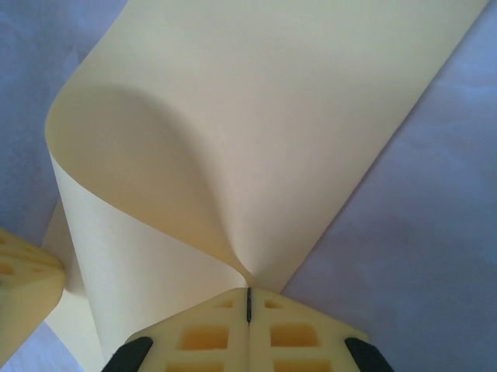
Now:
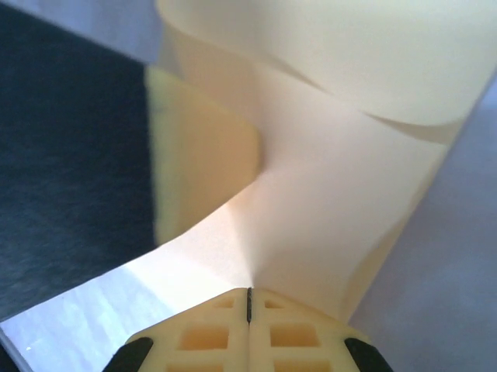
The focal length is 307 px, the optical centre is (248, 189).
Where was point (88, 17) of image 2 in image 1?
[17, 75]
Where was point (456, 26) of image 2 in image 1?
[284, 206]
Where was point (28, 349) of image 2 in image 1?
out of view
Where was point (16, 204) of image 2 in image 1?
out of view
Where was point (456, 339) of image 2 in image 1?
out of view
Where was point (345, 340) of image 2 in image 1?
on the gripper
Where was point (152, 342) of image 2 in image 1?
on the gripper
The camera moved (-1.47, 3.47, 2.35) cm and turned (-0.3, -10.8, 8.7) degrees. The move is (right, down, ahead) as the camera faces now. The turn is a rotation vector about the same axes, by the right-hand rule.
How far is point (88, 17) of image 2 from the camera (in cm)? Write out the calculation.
In image 1: (17, 75)
Lens distortion: small
Corrected for the turn = (17, 75) rotated by (0.3, 10.8, -8.7) degrees = (84, 114)
Parallax in y = 114 - 17 = 97 px
Pixels from centre = 114 - 189 = -75 px
Depth = (focal length * move down - pixels from centre * move ahead) / parallax = (307 * 3.47 - (-75) * 2.35) / 97 = (1065.29 - (-176.25)) / 97 = 1241.54 / 97 = 12.8 cm
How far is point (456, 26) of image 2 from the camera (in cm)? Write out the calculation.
In image 1: (284, 206)
Lens distortion: small
Corrected for the turn = (284, 206) rotated by (0.3, 10.8, -8.7) degrees = (347, 195)
Parallax in y = 195 - 26 = 169 px
Pixels from centre = 195 - 189 = 6 px
Depth = (focal length * move down - pixels from centre * move ahead) / parallax = (307 * 3.47 - 6 * 2.35) / 169 = (1065.29 - 14.1) / 169 = 1051.19 / 169 = 6.2 cm
